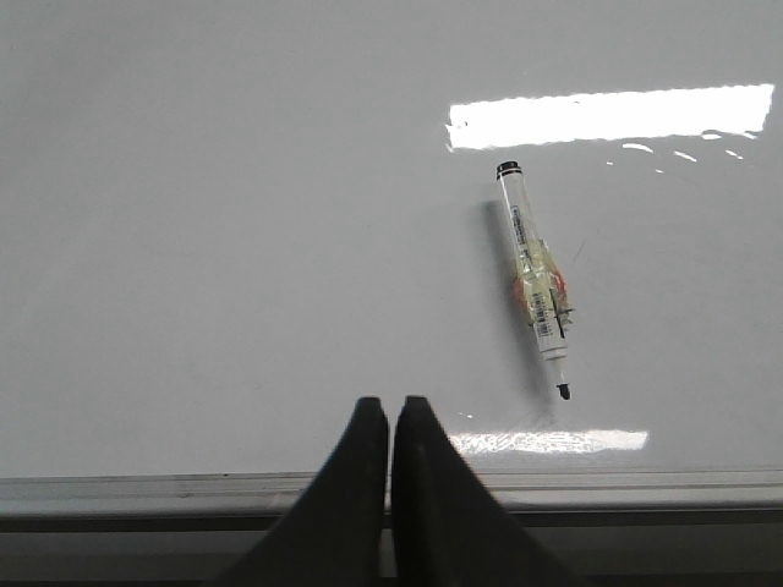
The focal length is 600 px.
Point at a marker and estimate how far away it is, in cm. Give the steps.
Position in the image: (545, 299)
Edges: (513, 161), (567, 399)
Apparent span = √((567 − 513)² + (399 − 161)²) = 244 px
True span ≈ 13.6 cm
Distance from the camera = focal length × true span / apparent span = 600 × 13.6 / 244 = 33.4 cm
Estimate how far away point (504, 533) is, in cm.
7.3
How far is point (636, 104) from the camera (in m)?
0.40
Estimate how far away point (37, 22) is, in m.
0.43
